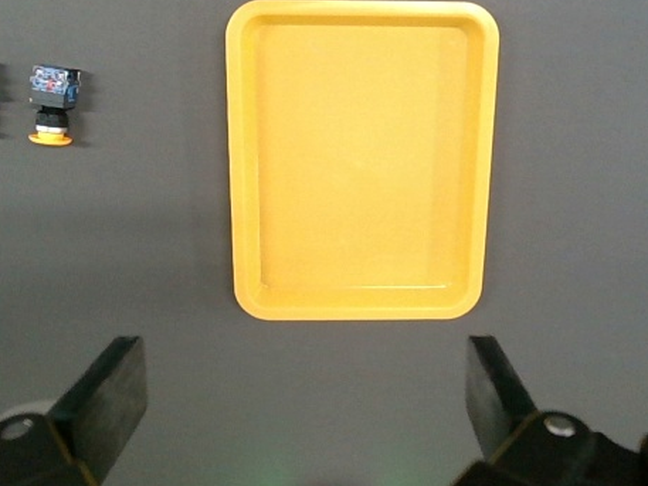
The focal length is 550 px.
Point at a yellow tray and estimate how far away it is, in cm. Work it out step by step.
Pixel: (360, 160)
Edges: (362, 0), (362, 319)
Apparent size = 319 - 0 = 319 px
Actual size ≈ 33.5 cm
Distance from the camera = focal length × actual size / apparent size = 550 × 33.5 / 319 = 57.8 cm
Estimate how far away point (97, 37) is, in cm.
55.5
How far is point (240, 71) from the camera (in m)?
0.53
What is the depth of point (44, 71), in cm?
53.6
